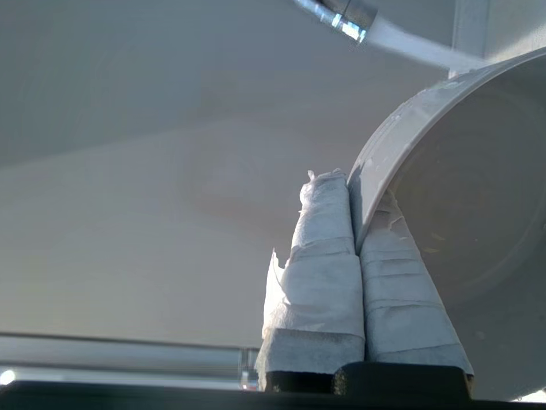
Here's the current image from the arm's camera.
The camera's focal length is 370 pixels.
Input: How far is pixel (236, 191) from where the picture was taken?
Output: 583 mm
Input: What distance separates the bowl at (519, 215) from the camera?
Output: 162 mm
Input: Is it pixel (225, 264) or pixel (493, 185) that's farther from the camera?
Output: Pixel (225, 264)
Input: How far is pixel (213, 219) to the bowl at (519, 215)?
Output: 476 mm
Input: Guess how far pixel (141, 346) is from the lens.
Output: 586 mm
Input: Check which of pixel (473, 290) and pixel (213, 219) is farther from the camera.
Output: Pixel (213, 219)
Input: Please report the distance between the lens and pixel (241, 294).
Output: 603 mm
